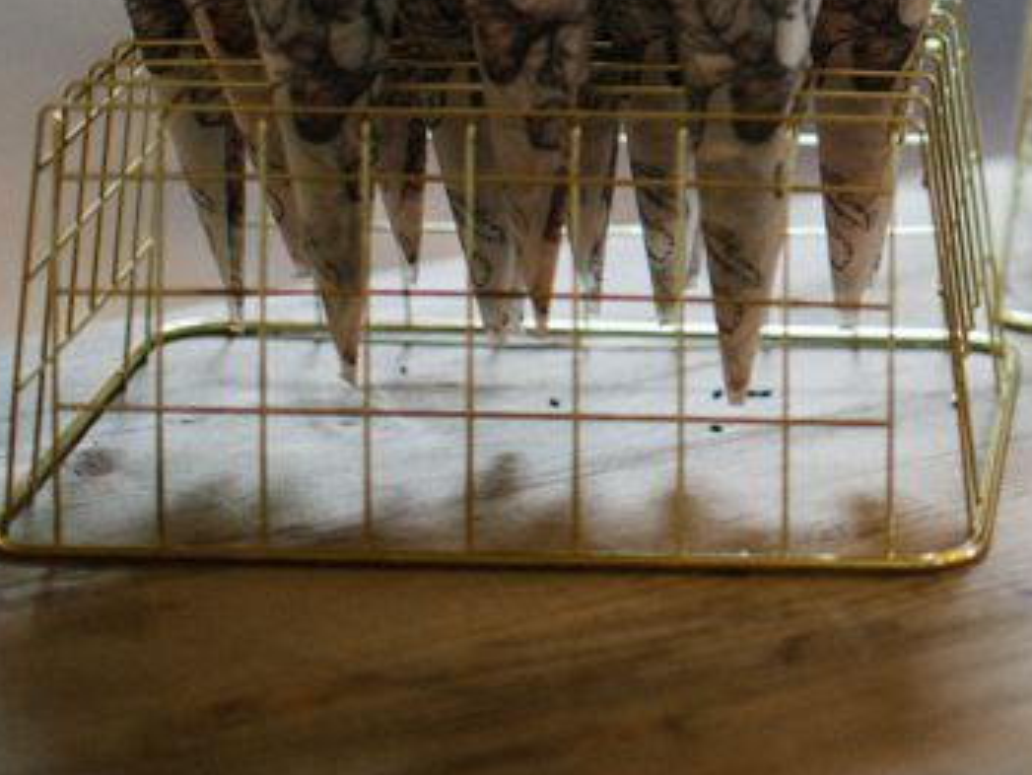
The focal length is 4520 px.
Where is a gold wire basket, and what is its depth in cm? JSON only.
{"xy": [492, 406], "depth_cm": 134.8}
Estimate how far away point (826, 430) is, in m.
1.336
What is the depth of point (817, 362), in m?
1.397
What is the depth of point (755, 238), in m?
1.257
